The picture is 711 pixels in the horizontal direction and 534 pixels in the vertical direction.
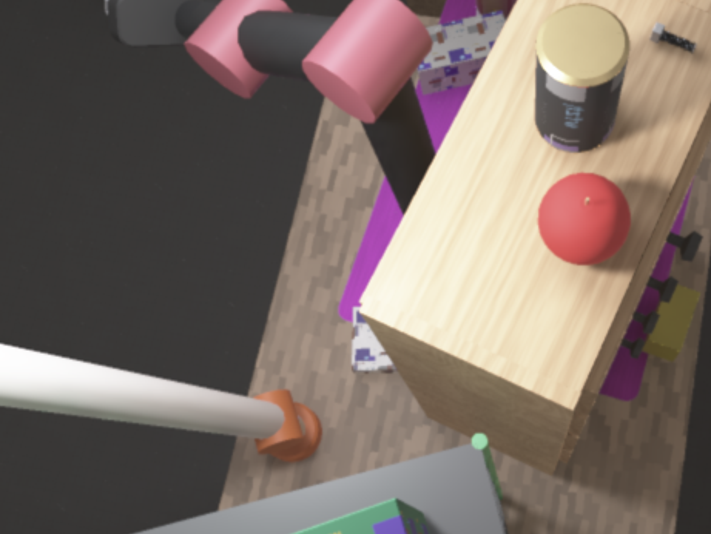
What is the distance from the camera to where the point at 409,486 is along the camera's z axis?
2.275 ft

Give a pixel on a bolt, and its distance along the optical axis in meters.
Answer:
(671, 37), 0.774 meters

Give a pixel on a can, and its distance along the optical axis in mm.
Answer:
[579,76], 657 mm

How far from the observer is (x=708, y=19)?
786 millimetres

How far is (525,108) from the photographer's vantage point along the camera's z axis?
789 mm

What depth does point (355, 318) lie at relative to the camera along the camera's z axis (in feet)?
4.332

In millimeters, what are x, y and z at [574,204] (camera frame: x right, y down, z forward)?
(159, -46, 691)

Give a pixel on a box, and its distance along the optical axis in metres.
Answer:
(671, 324), 1.205 metres

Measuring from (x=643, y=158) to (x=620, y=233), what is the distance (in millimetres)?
98

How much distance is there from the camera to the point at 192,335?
2125mm

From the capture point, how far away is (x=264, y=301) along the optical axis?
212.1 cm

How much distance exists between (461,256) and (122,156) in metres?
1.653

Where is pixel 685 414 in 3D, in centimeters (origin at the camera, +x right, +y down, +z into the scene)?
(43.4, 19.5, 123.4)

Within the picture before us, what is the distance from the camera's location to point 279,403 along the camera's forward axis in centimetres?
119.4

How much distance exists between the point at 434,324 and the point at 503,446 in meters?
0.485

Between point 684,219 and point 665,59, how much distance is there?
0.577 metres

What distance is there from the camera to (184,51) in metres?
2.337
